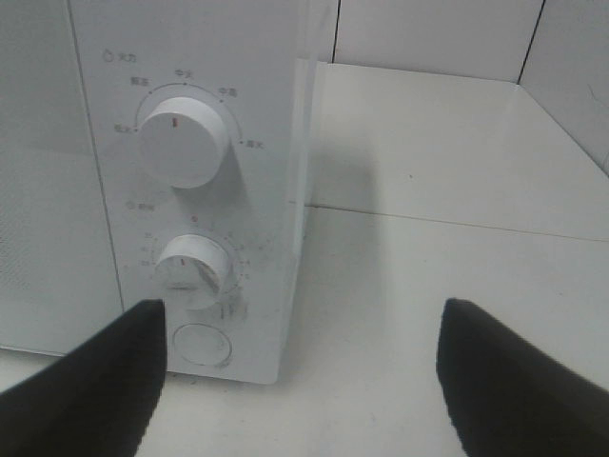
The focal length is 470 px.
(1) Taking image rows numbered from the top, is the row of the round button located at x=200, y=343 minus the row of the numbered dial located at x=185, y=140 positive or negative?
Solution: positive
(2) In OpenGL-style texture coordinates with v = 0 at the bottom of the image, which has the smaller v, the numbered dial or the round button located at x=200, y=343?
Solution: the round button
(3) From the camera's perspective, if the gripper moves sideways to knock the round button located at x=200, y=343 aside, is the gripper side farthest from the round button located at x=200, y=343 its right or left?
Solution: right
